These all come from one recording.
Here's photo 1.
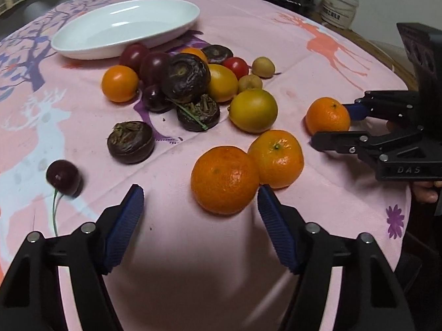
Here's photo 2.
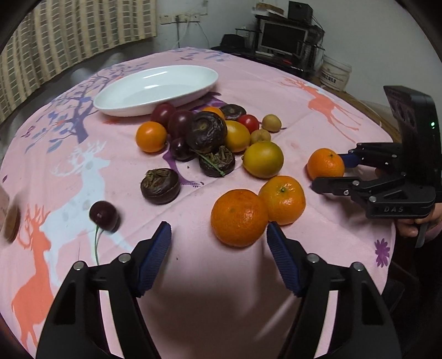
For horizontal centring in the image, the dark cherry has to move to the right.
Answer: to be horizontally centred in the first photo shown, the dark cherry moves right.
